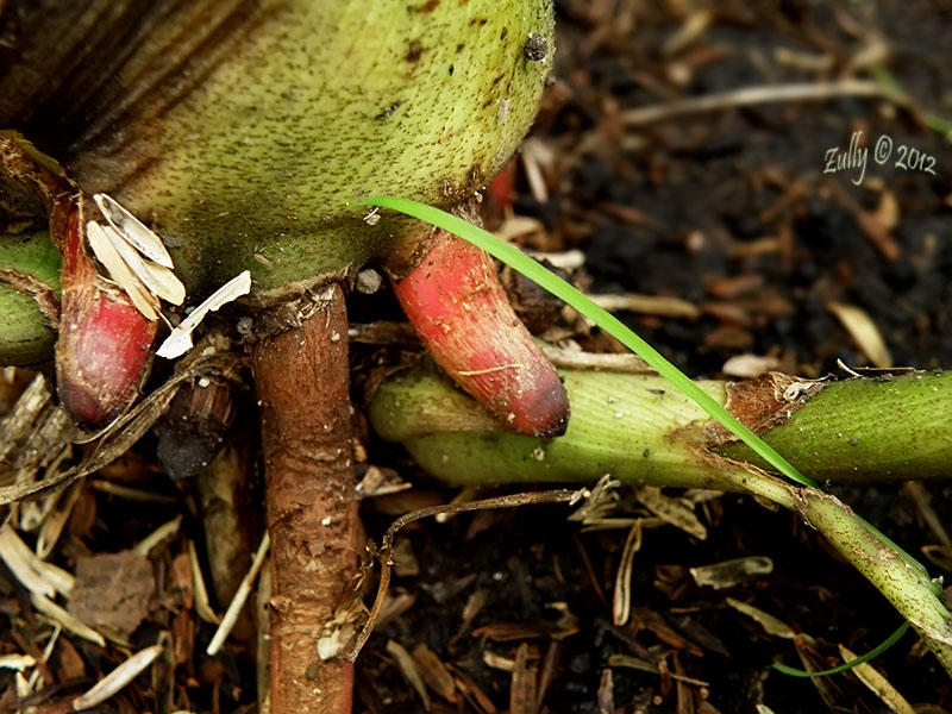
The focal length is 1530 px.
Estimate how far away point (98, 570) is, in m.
0.196
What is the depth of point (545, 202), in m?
0.254
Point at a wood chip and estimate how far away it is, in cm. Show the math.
Pixel: (238, 599)
Endpoints: (210, 656), (268, 536)
Span in pixels = √((268 − 210)² + (656 − 536)²) = 133 px
Physical span ≈ 1.7 cm
Distance = focal length × physical span ÷ span in pixels = 1530 × 1.7 ÷ 133 = 19.6 cm
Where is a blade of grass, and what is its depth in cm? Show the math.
Pixel: (649, 358)
Endpoints: (373, 196), (944, 611)
Span in pixels = √((944 − 373)² + (611 − 196)²) = 706 px
Physical span ≈ 7.4 cm
Distance = focal length × physical span ÷ span in pixels = 1530 × 7.4 ÷ 706 = 16.0 cm
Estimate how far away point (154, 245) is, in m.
0.159
